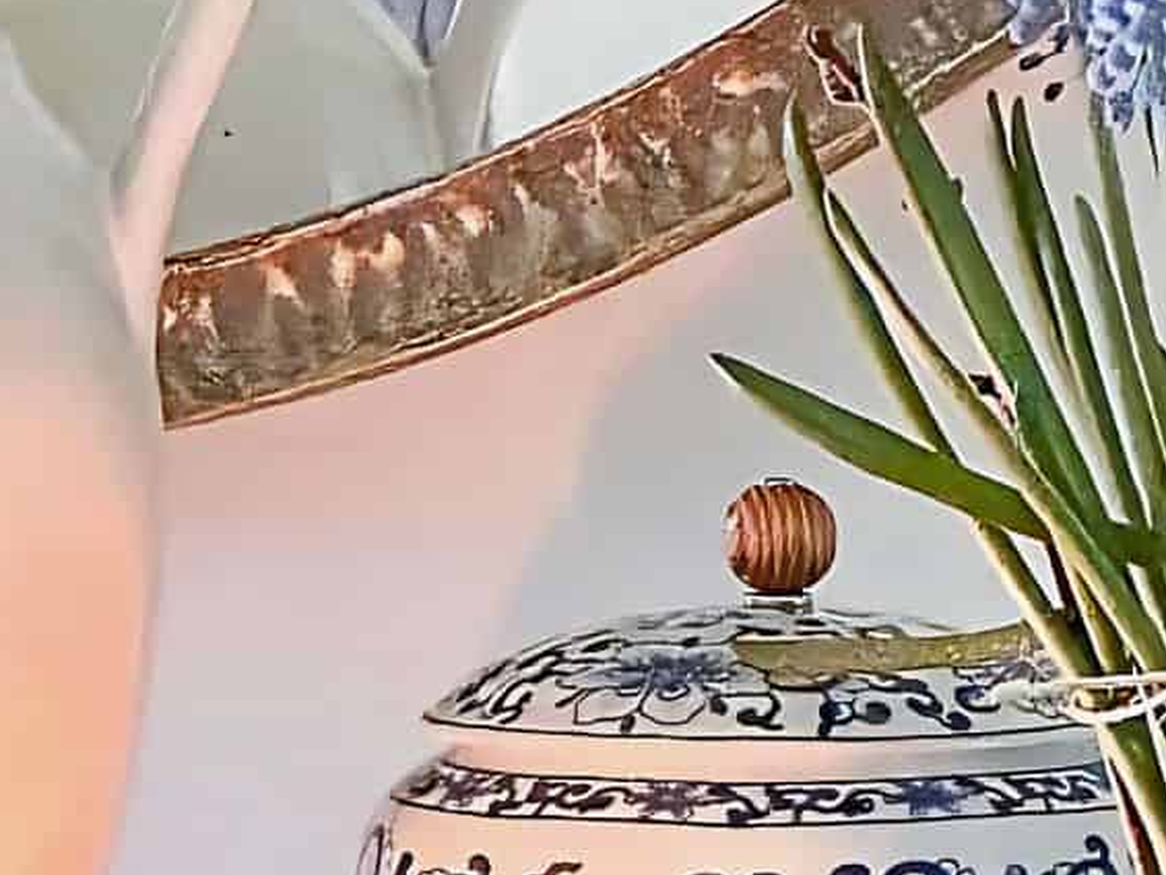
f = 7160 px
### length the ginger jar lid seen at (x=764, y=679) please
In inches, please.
The physical length of the ginger jar lid seen at (x=764, y=679) comes to roughly 4.4 inches.

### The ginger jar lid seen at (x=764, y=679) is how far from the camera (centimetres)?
The distance between the lens and the ginger jar lid seen at (x=764, y=679) is 127.4 centimetres.

